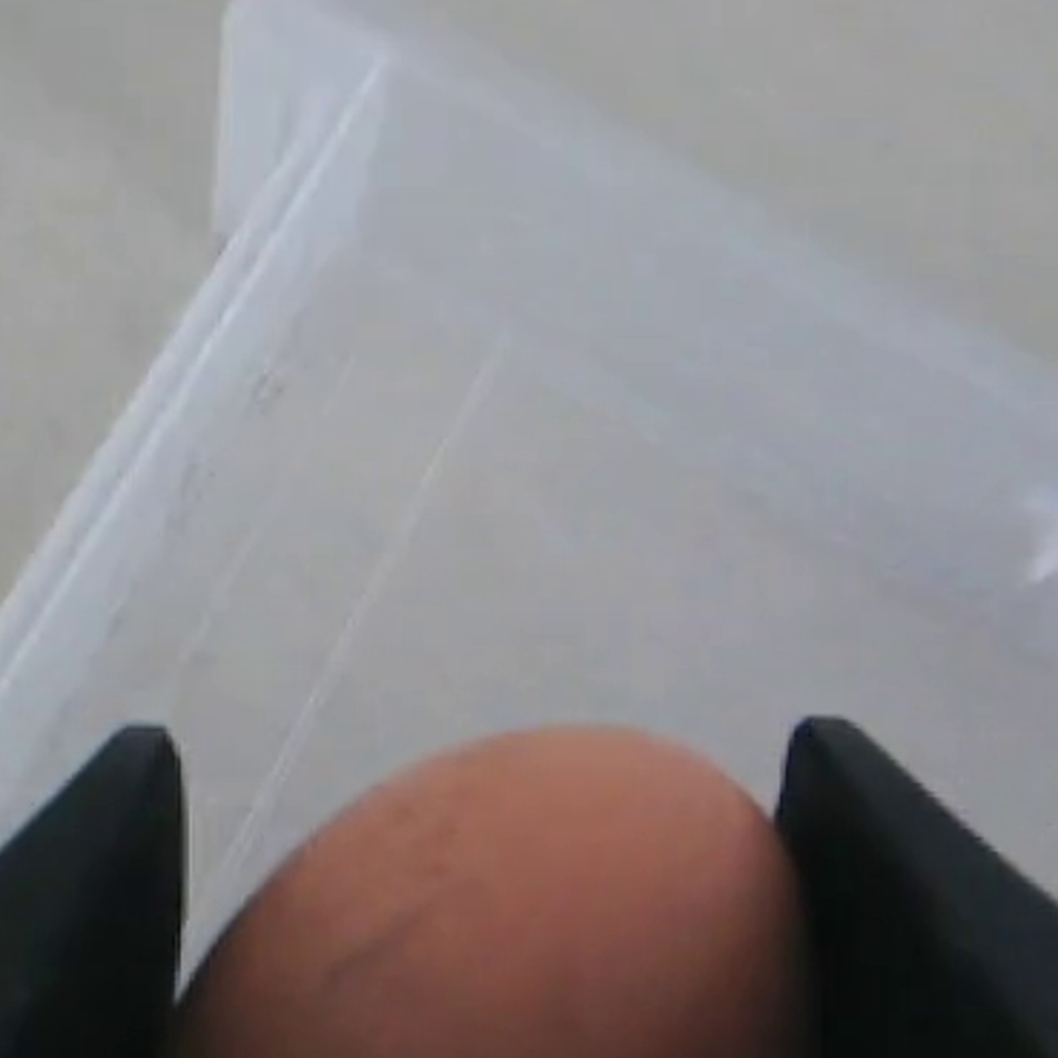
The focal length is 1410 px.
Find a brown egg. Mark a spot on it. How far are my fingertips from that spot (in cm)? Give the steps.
Where the fingertips would meet: pixel (482, 824), depth ≈ 12.0 cm
Brown egg: pixel (523, 979), depth ≈ 8.7 cm
Forward = object depth − fingertip depth = 8.7 − 12.0 = -3.3 cm
Right of the fingertips ≈ 0.3 cm
Down from the fingertips ≈ 0.1 cm
Straight-line distance = √(forward² + right² + down²) = √((-3.3)² + 0.3² + 0.1²) = 3.3 cm
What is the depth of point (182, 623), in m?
0.254
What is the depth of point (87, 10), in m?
0.292
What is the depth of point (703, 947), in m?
0.092
